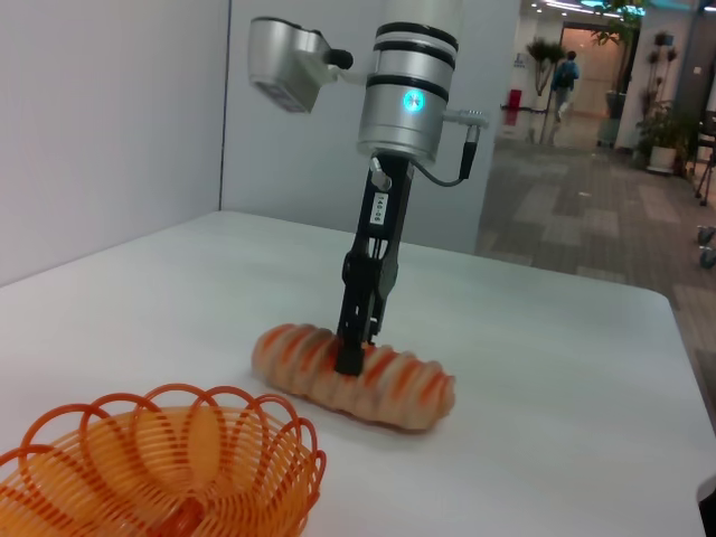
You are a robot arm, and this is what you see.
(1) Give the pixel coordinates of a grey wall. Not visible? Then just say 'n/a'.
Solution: (101,124)
